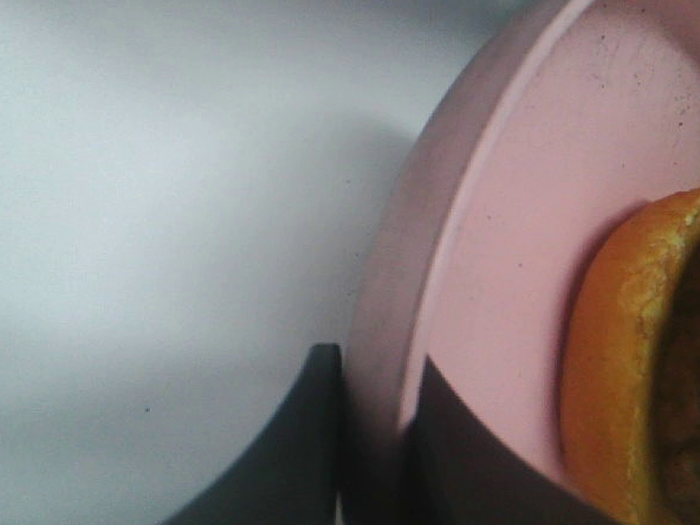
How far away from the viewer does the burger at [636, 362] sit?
15.2 centimeters
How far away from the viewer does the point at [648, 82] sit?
16.1 centimeters
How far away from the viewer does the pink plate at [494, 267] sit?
15.1 centimeters
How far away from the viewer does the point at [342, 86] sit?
24.0 centimeters
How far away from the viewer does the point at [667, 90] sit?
16.6 centimeters
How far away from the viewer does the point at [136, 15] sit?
18.2 centimeters
